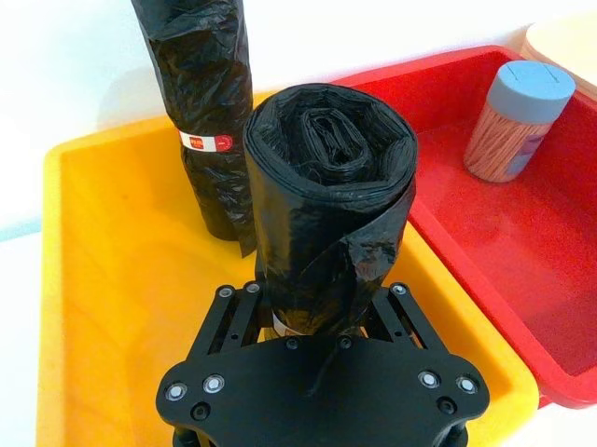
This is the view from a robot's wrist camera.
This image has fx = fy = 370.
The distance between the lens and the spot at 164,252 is 0.27 m.
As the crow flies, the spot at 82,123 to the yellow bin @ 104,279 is 0.11 m.
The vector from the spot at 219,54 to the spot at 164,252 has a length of 0.15 m.
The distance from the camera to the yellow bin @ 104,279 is 0.23 m.
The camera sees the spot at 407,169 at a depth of 0.09 m.
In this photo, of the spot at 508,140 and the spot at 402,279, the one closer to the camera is the spot at 402,279.
